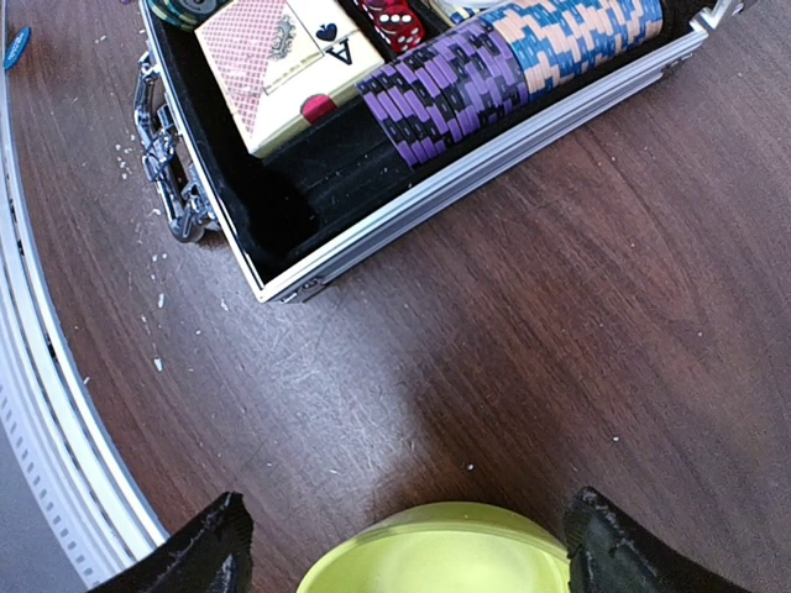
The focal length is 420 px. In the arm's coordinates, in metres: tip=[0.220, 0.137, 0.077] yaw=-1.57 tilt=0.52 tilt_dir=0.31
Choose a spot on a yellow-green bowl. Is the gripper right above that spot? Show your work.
Yellow-green bowl: pixel (443, 546)
Spot straight below the gripper: (437, 443)
Offset right in the picture ≈ 0.003 m
Offset up in the picture ≈ -0.046 m
Picture right, in the arm's axes = (cos(yaw), sin(yaw)) = (cos(-1.57), sin(-1.57)) = (0.001, -1.000)
Picture up, in the arm's axes = (-sin(yaw), cos(yaw)) = (1.000, 0.001)
Move = offset right · picture right + offset up · picture up = 0.003 · (0.001, -1.000) + (-0.046) · (1.000, 0.001) = (-0.046, -0.003) m
Target = tip + move = (0.220, 0.137) + (-0.046, -0.003) = (0.174, 0.134) m
Length of the move = √((-0.046)² + (-0.003)²) = 0.046 m
Lined up (within 0.02 m)? 0.046 ≥ 0.02, so no
